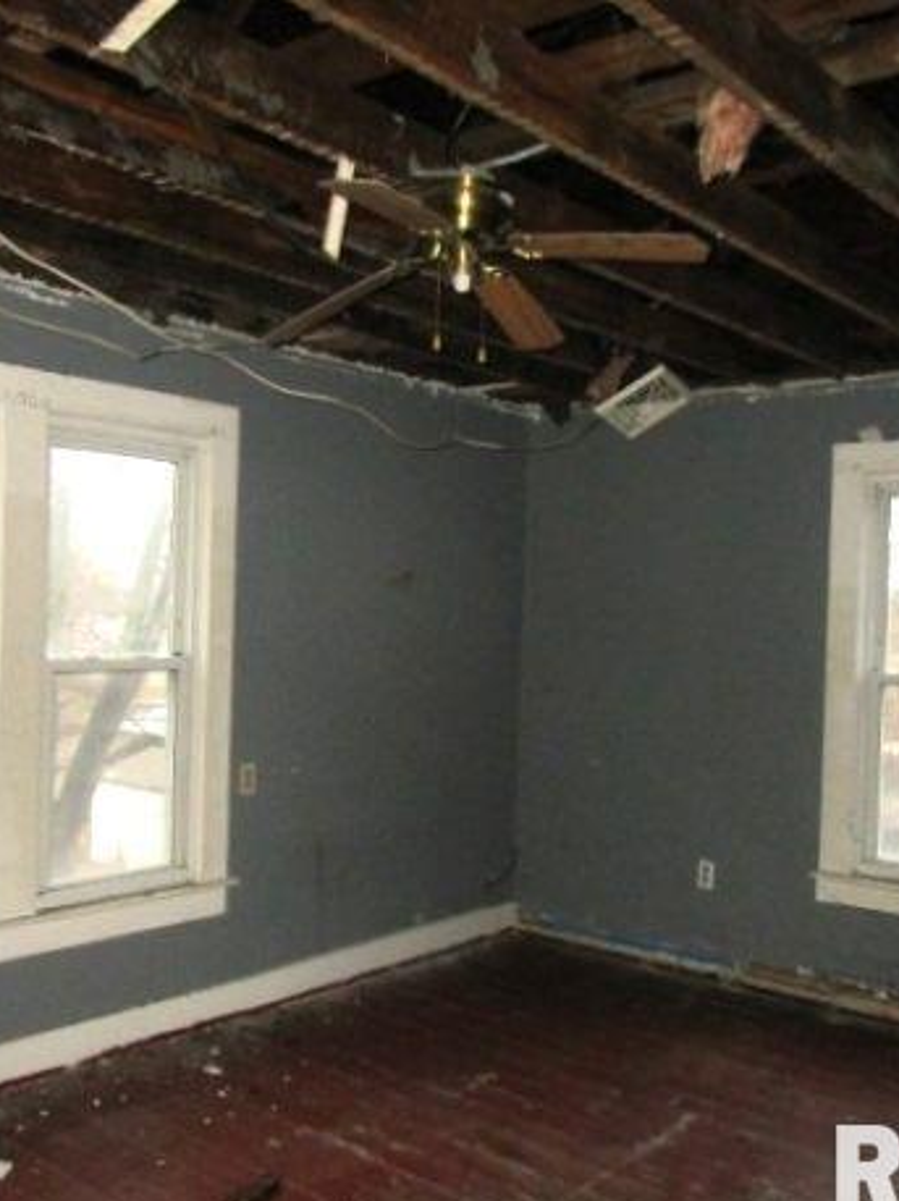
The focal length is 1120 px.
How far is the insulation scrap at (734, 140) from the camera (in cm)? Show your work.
Opposite edges: (721, 85), (721, 179)
True size ≈ 18.1 cm
Apparent size = 179 − 85 = 94 px
Depth = focal length × true size / apparent size = 1120 × 18.1 / 94 = 215.7 cm
